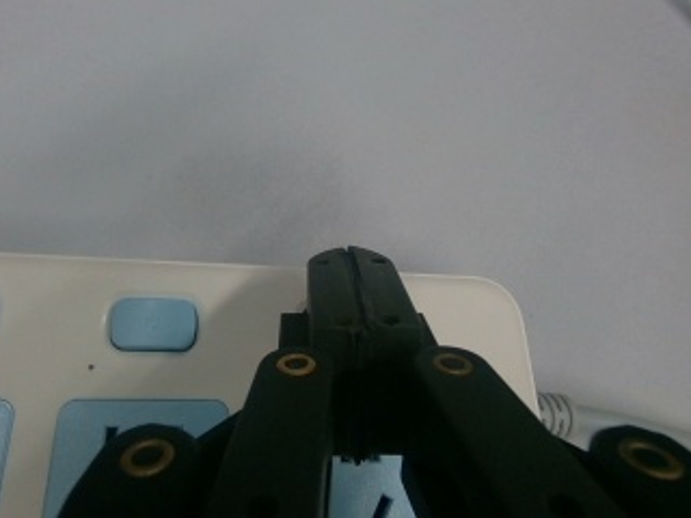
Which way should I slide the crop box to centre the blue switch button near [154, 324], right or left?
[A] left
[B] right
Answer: [A]
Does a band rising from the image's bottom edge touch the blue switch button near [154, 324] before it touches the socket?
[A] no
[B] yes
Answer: [A]
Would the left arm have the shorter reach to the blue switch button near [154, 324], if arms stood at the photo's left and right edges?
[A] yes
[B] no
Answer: [A]
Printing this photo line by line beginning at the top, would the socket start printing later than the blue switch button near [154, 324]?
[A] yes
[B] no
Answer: [A]
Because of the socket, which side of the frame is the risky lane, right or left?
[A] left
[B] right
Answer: [A]
